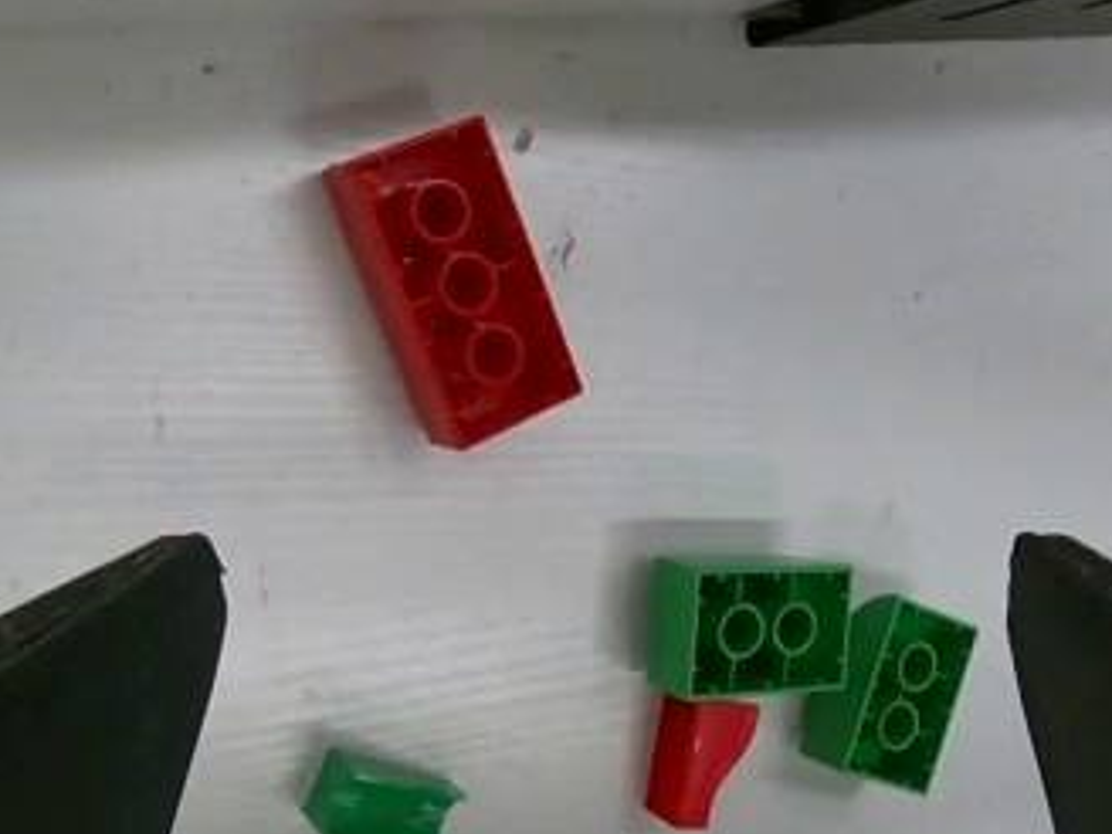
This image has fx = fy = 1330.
**Question:** Is the width of the small red lego seen at (432, 222) greater than 20mm? (yes/no)
**Answer:** yes

**Question:** In the picture, would the small red lego seen at (432, 222) be moved right or left to get to the small green lego seen at (886, 723)?
**Answer:** right

**Question:** Image question: is the small green lego seen at (886, 723) up or down from the small red lego seen at (432, 222)?
**Answer:** down

